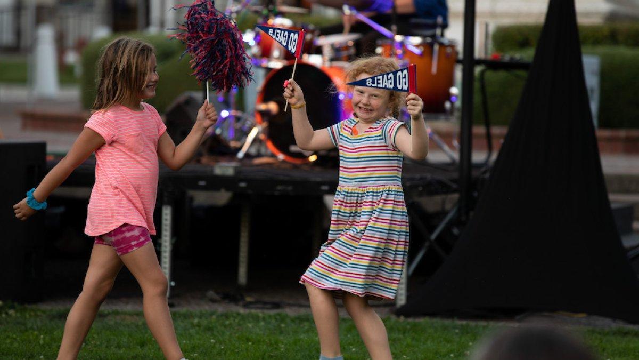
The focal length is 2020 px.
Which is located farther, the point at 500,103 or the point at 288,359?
the point at 500,103

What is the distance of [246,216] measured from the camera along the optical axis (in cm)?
1384

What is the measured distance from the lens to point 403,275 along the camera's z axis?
40.8 ft

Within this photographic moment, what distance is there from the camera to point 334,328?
333 inches

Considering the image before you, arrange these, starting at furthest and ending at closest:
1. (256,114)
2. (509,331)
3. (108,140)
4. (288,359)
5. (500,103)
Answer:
1. (500,103)
2. (256,114)
3. (288,359)
4. (108,140)
5. (509,331)

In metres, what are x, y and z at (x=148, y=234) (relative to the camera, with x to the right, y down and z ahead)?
(-0.72, 0.23, 8.52)

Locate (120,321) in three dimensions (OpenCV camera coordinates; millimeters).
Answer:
(-1157, 819, 11711)

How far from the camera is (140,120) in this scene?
27.8 feet

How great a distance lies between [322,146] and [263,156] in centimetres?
770

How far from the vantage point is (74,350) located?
857 centimetres

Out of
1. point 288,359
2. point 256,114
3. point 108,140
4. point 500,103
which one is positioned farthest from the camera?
point 500,103

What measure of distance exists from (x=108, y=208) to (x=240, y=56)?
3.14ft

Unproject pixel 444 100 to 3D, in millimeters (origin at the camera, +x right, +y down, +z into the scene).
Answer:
(1042, -659, 16766)

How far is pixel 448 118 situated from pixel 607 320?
480cm

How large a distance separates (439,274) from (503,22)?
13665mm

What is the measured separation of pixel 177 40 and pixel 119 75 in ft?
68.0

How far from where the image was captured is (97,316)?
12000 millimetres

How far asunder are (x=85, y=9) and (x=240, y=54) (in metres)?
54.5

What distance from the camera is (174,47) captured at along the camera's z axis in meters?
29.3

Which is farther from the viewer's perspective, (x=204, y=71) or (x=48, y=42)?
(x=48, y=42)

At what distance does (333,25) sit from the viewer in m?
18.0

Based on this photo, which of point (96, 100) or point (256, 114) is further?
point (256, 114)

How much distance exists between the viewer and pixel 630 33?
23.8m
